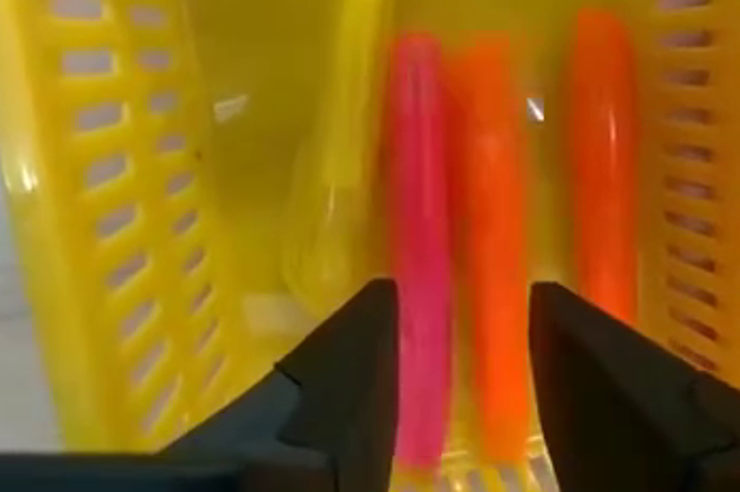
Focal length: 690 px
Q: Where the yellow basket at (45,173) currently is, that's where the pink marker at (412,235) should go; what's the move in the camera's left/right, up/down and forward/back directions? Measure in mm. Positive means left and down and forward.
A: [+40, -10, -52]
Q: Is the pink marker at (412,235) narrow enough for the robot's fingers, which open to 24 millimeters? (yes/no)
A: yes
